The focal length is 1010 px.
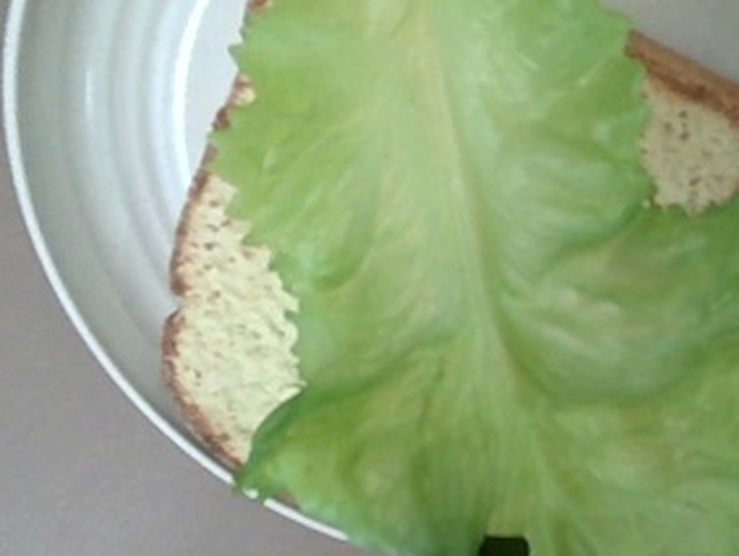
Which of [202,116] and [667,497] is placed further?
[202,116]

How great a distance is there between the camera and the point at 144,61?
0.244m

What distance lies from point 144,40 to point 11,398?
0.137 meters

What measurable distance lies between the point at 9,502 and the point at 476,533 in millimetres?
244

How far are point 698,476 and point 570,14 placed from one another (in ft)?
0.229

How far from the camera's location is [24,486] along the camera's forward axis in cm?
34.5

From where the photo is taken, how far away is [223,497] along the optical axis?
1.048ft

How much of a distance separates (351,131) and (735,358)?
0.214 feet

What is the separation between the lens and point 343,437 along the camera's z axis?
0.147m

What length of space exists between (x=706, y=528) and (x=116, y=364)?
169mm

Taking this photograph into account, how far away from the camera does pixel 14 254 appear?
301mm

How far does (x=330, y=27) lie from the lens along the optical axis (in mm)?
144

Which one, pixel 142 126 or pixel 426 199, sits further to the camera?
pixel 142 126

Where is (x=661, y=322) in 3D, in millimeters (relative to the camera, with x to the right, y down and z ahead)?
(42, 6, 141)

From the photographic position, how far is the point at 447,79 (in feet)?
0.460

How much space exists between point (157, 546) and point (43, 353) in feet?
0.240

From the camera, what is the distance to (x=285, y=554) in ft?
1.058

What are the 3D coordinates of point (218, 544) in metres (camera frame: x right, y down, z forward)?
(-0.045, 0.083, 0.330)

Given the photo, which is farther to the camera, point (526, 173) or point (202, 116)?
point (202, 116)

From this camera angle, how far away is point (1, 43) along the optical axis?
269 millimetres

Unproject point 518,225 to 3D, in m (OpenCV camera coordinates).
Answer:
(0.021, -0.007, 0.140)
